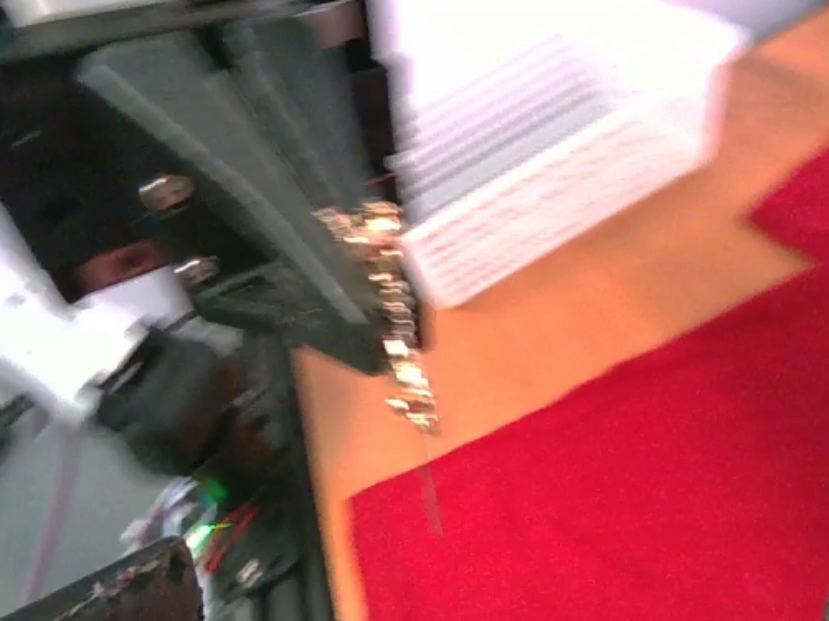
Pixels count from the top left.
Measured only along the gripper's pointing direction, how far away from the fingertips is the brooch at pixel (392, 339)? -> 0.028 m.
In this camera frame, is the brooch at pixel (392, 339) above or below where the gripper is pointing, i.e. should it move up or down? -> Shift up.
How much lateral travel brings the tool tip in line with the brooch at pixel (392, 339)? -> Best guess: 0.021 m left.
